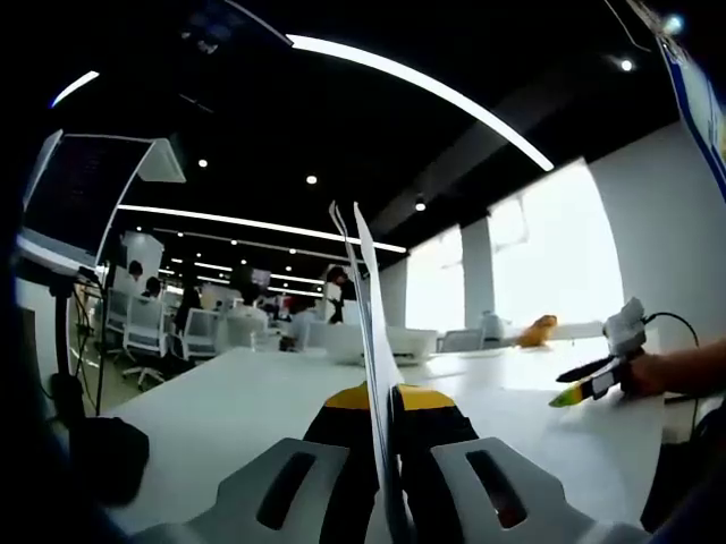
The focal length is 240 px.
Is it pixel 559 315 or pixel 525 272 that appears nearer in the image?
pixel 559 315

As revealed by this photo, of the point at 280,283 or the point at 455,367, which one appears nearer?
the point at 455,367

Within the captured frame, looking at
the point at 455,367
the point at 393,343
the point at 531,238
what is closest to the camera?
the point at 455,367

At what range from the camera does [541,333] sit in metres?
1.461

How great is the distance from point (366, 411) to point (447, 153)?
2778mm

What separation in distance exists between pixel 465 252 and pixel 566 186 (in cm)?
192.6

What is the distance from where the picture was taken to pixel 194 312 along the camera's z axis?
1823mm

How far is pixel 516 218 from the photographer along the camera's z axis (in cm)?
286.2

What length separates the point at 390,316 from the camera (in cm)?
563.4

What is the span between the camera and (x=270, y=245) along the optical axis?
16.662 feet

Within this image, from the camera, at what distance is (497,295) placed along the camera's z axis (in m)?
3.021

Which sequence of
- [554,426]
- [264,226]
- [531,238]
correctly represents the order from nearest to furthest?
[554,426] → [531,238] → [264,226]

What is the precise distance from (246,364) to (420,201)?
3.061 metres

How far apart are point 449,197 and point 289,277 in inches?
171.26

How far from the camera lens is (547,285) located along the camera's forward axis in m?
2.323

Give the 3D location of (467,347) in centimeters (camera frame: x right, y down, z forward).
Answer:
(68.7, 63.1, 185.5)

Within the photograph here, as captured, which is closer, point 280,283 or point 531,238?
point 531,238

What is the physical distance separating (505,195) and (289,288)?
5270mm

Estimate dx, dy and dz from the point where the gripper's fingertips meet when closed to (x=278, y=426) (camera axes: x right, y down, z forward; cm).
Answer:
(-12.2, 12.9, 9.1)

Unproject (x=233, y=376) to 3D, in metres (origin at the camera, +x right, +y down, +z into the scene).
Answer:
(-0.321, 0.221, 0.394)

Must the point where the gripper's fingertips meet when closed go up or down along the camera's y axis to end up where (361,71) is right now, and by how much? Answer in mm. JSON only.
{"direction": "up", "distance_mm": 1853}

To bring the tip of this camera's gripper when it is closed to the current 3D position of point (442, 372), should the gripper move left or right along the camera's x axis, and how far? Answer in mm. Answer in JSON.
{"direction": "right", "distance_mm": 185}

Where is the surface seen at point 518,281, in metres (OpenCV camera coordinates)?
(1.696, 0.124, 2.723)

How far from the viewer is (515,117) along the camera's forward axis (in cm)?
171.4

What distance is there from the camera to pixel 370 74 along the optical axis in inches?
63.87

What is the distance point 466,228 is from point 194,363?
4190mm

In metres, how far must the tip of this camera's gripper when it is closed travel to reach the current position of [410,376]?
0.559
